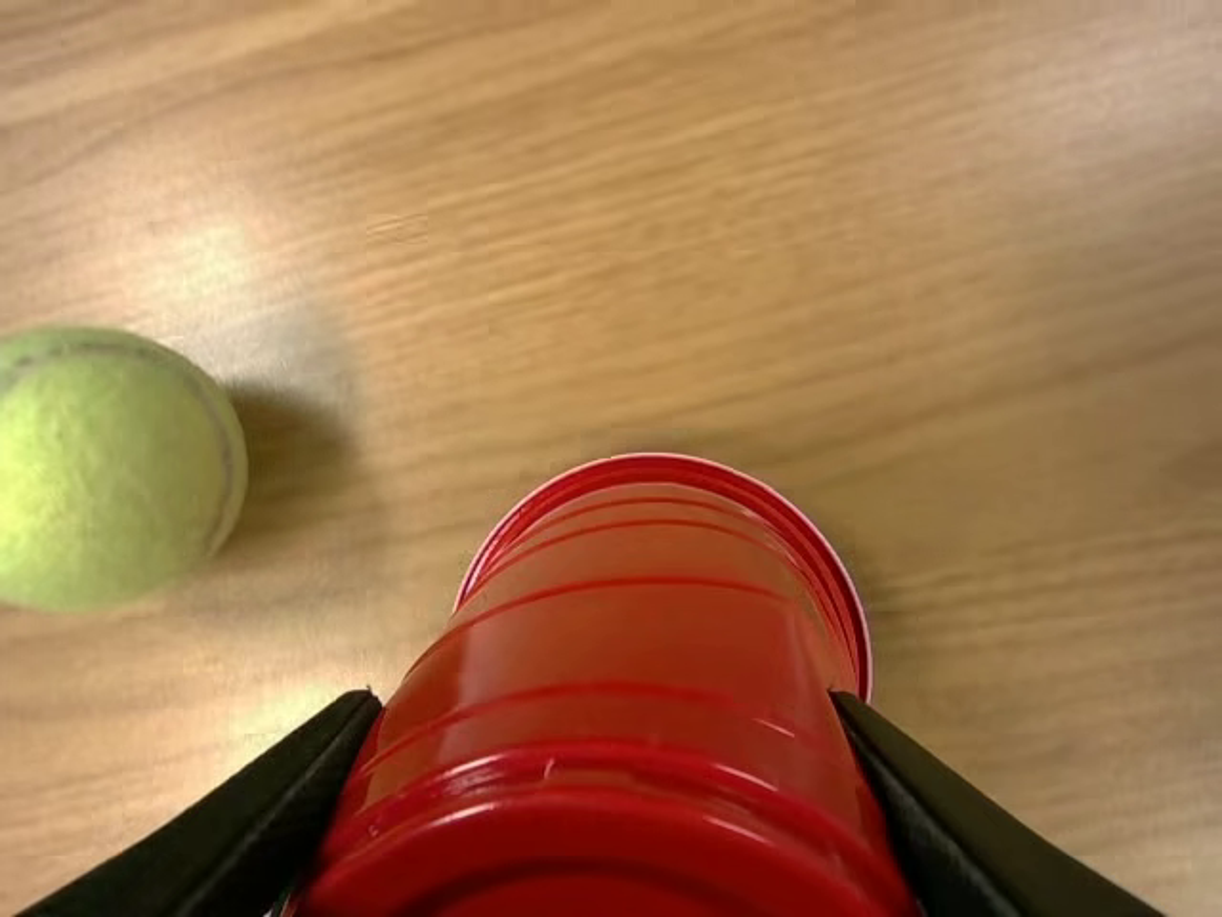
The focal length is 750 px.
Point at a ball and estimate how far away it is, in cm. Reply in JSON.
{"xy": [107, 465], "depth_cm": 14.7}
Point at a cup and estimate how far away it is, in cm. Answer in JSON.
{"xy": [642, 734], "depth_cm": 7.0}
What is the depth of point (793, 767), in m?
0.073
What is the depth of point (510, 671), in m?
0.082
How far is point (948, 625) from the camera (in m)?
0.184
